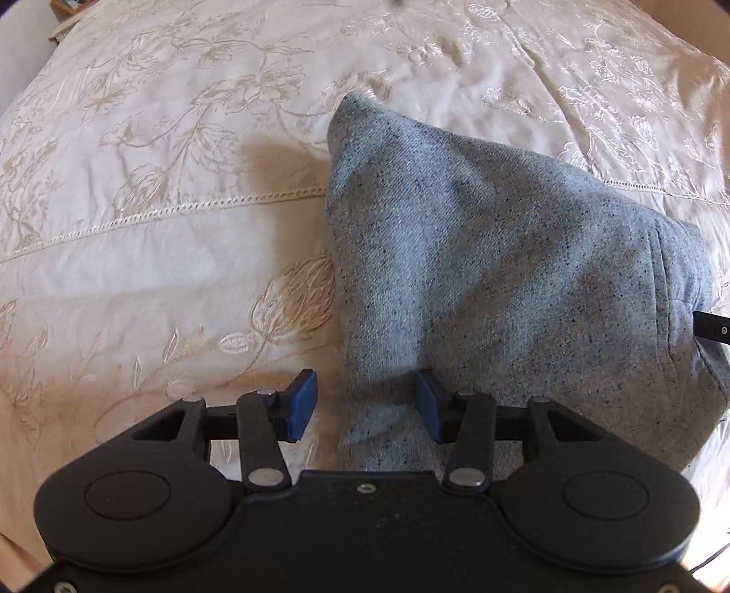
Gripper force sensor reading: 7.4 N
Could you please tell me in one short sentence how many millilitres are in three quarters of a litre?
There are 750 millilitres in three quarters of a litre.
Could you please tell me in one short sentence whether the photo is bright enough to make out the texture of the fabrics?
Yes, the photo is bright enough for the fabric textures to be made out.
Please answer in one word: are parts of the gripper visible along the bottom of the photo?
Yes
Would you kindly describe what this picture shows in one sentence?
A grey-blue denim-like garment lies on a cream cover with an embroidered leafy pattern, with a robot gripper in the foreground.
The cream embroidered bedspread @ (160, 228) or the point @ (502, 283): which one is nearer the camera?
point @ (502, 283)
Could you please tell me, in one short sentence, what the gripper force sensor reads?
The gripper force sensor reads 7.4 N.
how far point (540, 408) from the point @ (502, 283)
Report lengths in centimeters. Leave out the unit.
6.7
